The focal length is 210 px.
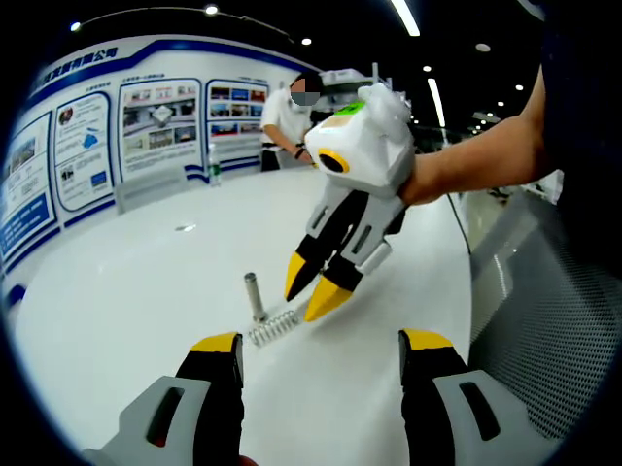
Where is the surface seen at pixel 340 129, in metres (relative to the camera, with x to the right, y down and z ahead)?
(0.016, -0.074, 0.125)

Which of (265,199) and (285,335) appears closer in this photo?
(285,335)

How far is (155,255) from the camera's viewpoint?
0.318m

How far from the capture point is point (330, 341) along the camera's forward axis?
0.592 ft

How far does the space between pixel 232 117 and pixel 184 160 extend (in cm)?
78.4

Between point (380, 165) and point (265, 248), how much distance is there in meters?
0.265

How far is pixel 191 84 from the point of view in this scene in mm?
1421

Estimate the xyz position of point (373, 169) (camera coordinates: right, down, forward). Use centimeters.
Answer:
(3.9, -4.7, 13.3)

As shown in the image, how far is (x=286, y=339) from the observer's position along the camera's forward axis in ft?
0.600

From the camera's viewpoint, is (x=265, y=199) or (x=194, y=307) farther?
(x=265, y=199)

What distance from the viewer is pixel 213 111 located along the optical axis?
1.773 meters

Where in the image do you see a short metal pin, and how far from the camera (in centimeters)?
(254,297), 18.4 centimeters

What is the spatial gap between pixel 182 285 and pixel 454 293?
382mm

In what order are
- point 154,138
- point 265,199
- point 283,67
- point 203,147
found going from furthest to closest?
1. point 283,67
2. point 203,147
3. point 154,138
4. point 265,199

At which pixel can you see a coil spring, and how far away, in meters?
[273,326], 0.194 meters

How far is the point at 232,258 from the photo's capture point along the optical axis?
0.318 meters

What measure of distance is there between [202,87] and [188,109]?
0.305 m

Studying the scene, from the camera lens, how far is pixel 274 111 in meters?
1.229

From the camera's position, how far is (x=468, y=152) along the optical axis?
0.163 meters
